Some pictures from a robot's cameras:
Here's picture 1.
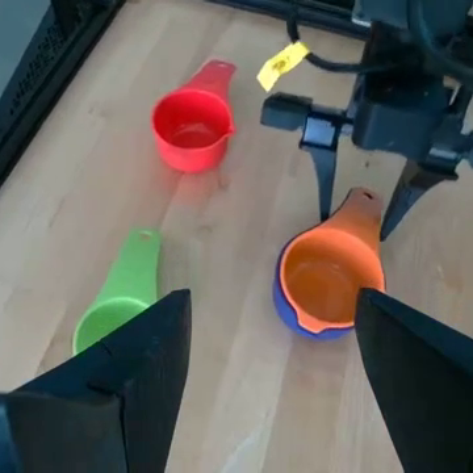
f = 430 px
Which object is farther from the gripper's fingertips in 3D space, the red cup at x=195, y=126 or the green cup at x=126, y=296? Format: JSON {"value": "red cup"}
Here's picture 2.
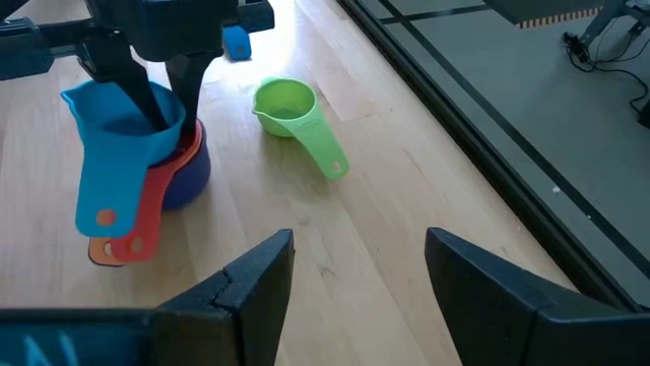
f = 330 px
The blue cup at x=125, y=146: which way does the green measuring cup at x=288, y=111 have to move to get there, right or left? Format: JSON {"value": "left"}
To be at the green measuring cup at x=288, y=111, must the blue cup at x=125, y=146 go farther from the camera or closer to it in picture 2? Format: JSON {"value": "farther"}
